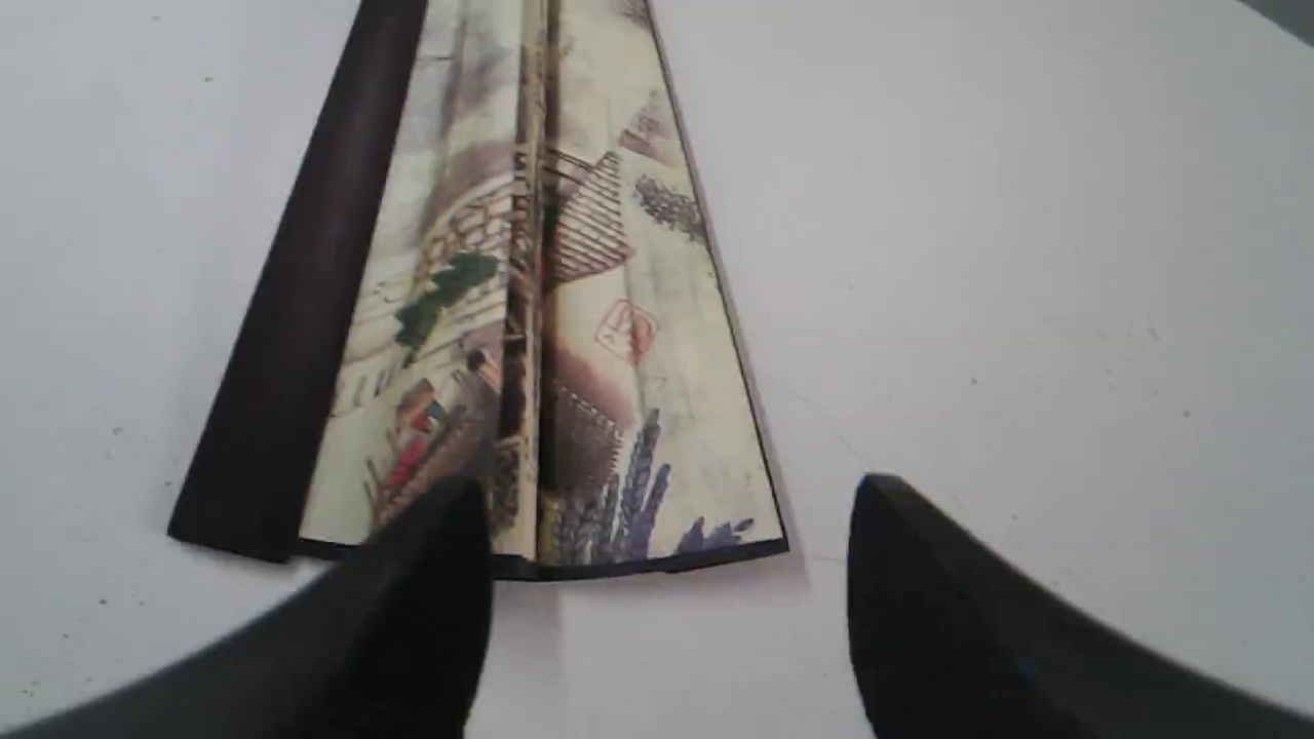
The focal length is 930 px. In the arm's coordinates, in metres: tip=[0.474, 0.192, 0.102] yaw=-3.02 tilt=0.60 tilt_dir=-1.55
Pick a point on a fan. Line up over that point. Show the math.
Fan: at (575, 309)
Where the gripper would land: (621, 554)
Offset right in the picture ≈ -0.013 m
Offset up in the picture ≈ 0.065 m
Picture right, in the arm's axes = (cos(yaw), sin(yaw)) = (cos(-3.02), sin(-3.02)) = (-0.993, -0.121)
Picture up, in the arm's axes = (-sin(yaw), cos(yaw)) = (0.121, -0.993)
Move = offset right × picture right + offset up × picture up = -0.013 × (-0.993, -0.121) + 0.065 × (0.121, -0.993) = (0.021, -0.063) m
Goal = tip + move = (0.474, 0.192) + (0.021, -0.063) = (0.495, 0.129) m
Distance to move = √(0.021² + (-0.063)²) = 0.066 m
Lined up already (within 0.02 m)? 0.066 ≥ 0.02, so no
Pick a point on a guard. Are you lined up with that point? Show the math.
Guard: at (298, 309)
Where the gripper would land: (621, 554)
Offset right in the picture ≈ -0.086 m
Offset up in the picture ≈ 0.063 m
Picture right, in the arm's axes = (cos(yaw), sin(yaw)) = (cos(-3.02), sin(-3.02)) = (-0.993, -0.121)
Picture up, in the arm's axes = (-sin(yaw), cos(yaw)) = (0.121, -0.993)
Move = offset right × picture right + offset up × picture up = -0.086 × (-0.993, -0.121) + 0.063 × (0.121, -0.993) = (0.093, -0.052) m
Goal = tip + move = (0.474, 0.192) + (0.093, -0.052) = (0.567, 0.140) m
Distance to move = √(0.093² + (-0.052)²) = 0.107 m
Lined up (within 0.02 m)? 0.107 ≥ 0.02, so no
